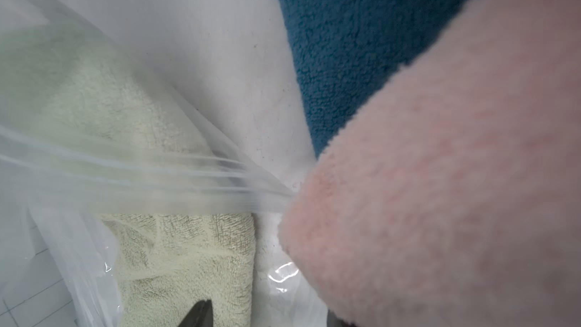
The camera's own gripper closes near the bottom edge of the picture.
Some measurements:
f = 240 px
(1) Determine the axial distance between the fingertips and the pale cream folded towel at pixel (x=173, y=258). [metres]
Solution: 0.082
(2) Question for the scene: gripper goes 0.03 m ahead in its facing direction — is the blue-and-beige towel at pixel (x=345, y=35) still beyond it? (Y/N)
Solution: Y.
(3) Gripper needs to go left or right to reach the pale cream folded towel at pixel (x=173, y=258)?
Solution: left
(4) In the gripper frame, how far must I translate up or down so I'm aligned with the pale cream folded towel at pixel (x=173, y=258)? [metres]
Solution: down by 0.053
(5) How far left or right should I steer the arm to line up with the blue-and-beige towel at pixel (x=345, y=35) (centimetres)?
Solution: right by 2.9
